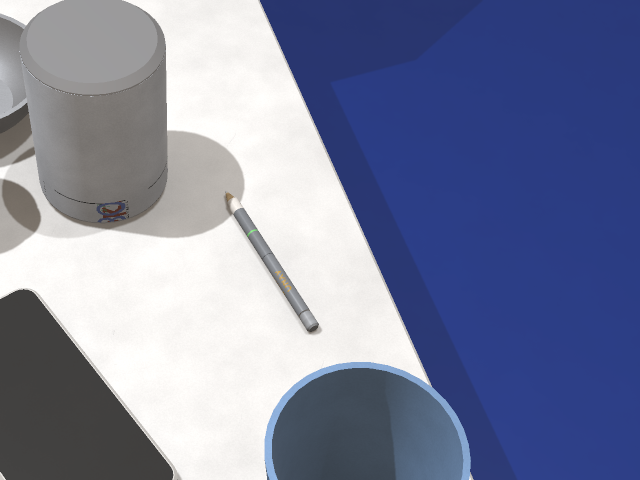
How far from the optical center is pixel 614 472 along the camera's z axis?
128.6 centimetres

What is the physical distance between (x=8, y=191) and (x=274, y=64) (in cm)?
19.4

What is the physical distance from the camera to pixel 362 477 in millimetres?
524

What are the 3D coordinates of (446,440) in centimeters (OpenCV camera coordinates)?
(5.3, 8.4, 46.4)

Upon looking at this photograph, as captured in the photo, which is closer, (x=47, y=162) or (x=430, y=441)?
(x=430, y=441)

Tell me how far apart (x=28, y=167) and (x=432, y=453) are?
31.3 cm

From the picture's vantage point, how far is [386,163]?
60.96 inches

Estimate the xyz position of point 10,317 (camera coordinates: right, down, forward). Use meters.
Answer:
(-0.162, 0.041, 0.580)

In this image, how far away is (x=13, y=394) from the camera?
1.814 ft

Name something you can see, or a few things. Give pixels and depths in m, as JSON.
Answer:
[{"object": "can", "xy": [97, 107], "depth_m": 0.557}]

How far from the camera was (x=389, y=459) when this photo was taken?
1.661 ft

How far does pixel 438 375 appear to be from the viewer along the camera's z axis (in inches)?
52.88

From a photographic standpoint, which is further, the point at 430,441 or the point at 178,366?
the point at 178,366

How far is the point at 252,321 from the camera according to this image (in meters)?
0.603

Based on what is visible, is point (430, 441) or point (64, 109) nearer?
point (430, 441)

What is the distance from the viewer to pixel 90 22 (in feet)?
1.888

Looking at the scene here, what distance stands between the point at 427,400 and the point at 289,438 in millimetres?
62

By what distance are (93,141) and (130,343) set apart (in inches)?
4.25
